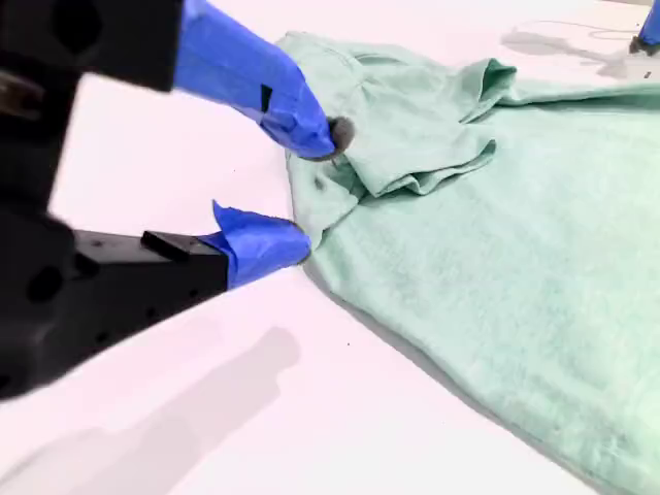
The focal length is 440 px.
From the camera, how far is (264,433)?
12.0 cm

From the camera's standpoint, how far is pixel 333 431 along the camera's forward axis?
120 millimetres
